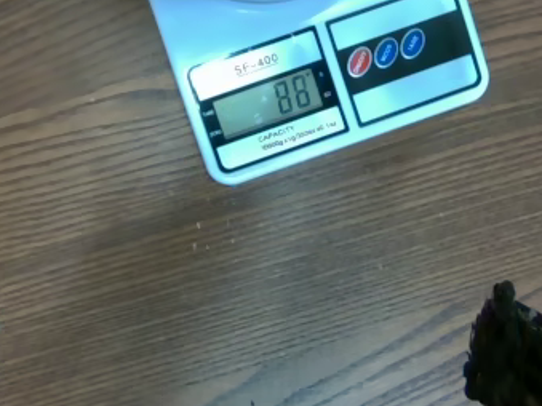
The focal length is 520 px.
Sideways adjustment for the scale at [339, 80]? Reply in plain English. The TCP must translate sideways to align with the scale at [339, 80], by 0.052 metres to the right.
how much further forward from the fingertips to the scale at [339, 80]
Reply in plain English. Ignoring sideways offset, the scale at [339, 80] is ahead of the fingertips along the gripper's pointing direction by 0.176 metres.
